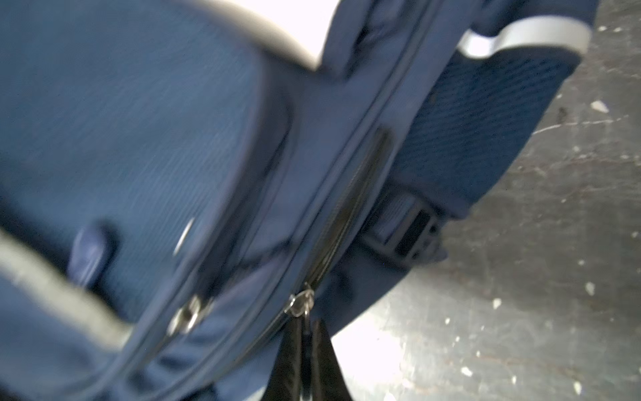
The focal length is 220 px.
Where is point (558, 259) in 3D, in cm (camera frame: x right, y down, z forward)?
(15.8, 3.5, 14.1)

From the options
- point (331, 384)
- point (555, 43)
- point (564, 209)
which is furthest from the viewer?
point (564, 209)

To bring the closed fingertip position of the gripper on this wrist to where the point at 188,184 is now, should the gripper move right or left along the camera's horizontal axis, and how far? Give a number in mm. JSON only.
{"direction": "left", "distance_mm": 33}

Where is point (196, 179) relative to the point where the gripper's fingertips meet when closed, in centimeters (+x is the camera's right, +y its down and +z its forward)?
(-3.1, -5.6, -3.0)

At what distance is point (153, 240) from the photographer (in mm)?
67

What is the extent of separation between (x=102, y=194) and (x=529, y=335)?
23.3cm

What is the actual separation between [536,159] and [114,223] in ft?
0.738

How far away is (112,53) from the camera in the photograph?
0.071 metres

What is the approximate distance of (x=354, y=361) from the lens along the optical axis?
168 mm

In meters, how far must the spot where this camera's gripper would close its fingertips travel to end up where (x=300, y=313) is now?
0.006

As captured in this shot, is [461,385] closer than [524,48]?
No

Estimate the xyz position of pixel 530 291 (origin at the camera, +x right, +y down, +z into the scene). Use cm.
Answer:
(14.3, 5.5, 14.4)

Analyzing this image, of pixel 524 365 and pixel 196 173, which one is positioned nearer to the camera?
pixel 196 173

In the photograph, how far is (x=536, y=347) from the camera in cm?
14.2

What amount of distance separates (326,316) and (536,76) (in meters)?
0.131

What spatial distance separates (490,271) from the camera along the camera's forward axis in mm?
150

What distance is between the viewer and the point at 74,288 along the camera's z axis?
0.072 meters

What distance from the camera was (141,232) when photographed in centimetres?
6.8

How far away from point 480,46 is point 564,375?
18.8 cm

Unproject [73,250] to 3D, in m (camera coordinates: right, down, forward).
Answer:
(-0.074, 0.015, 0.071)

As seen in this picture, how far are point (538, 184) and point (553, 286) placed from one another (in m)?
0.060

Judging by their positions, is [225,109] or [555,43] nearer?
[225,109]

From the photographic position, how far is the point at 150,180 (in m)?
0.067

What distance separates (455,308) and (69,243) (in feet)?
0.669

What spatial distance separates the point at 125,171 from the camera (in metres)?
0.068

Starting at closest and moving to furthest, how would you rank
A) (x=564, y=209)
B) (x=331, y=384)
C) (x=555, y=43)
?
(x=331, y=384) → (x=555, y=43) → (x=564, y=209)

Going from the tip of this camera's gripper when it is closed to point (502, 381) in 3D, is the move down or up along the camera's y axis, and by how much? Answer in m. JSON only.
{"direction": "down", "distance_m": 0.060}
